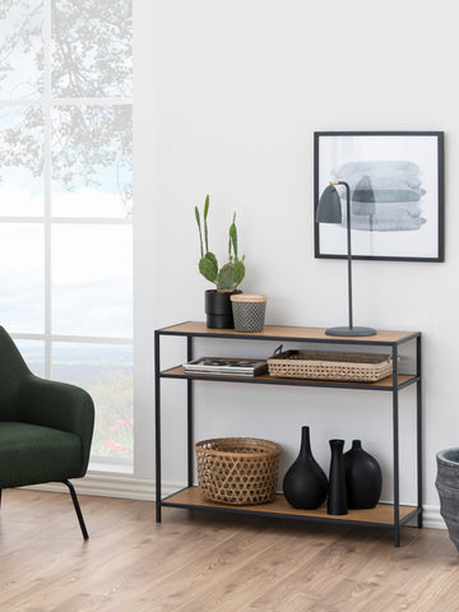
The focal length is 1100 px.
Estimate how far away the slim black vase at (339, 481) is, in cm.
423.4
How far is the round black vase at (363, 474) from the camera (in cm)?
429.7
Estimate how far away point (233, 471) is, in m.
4.40
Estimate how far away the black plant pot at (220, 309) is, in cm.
446.1
